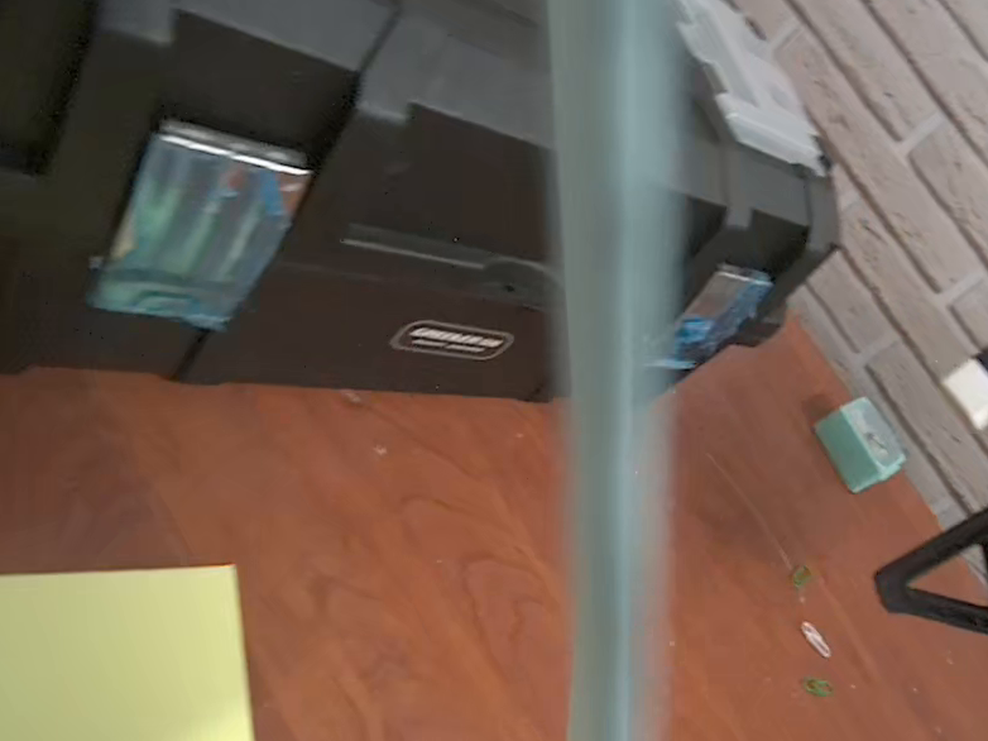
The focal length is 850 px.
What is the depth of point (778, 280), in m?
0.45
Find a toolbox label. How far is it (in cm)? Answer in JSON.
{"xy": [442, 339], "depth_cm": 39.7}
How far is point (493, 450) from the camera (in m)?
0.45
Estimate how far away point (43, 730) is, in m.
0.26
